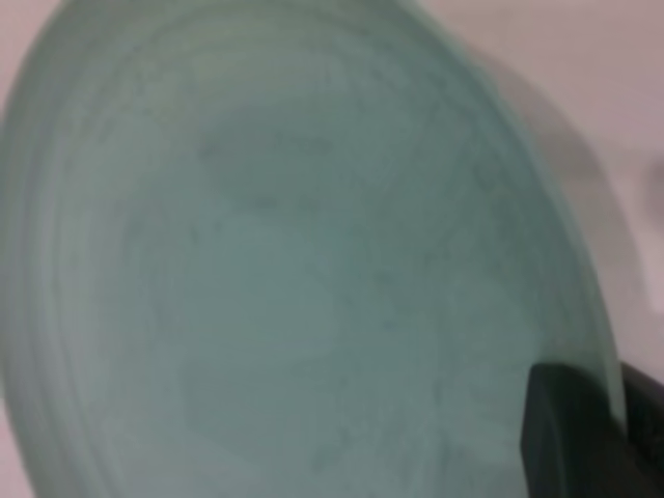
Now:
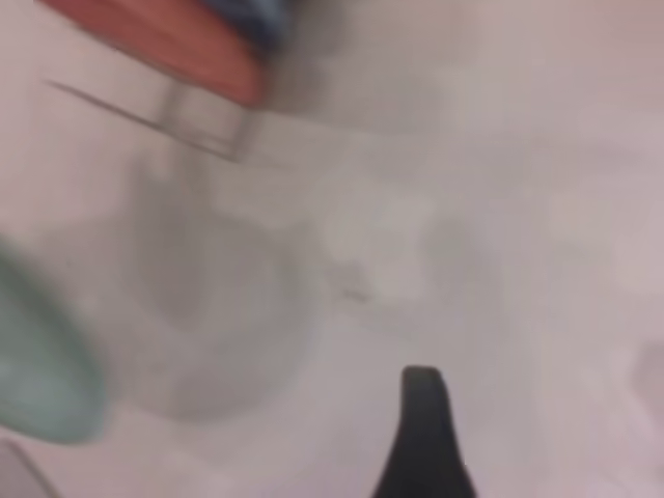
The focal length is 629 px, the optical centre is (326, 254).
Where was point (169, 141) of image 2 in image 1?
out of view
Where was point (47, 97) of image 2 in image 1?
out of view
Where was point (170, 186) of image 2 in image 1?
out of view
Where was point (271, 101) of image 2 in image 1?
out of view
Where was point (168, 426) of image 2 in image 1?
out of view
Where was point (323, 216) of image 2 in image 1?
out of view
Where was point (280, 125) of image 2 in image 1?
out of view
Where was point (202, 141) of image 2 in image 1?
out of view
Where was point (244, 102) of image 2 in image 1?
out of view
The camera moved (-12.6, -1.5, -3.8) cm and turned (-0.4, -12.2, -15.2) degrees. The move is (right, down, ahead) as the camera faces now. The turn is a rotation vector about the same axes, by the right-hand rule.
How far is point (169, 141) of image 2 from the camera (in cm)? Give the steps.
Same point in image 1: out of view, so can't triangulate
Depth by eye ≈ 43.6 cm
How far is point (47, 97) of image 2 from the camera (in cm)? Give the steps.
Same point in image 1: out of view, so can't triangulate
Depth by eye ≈ 52.2 cm
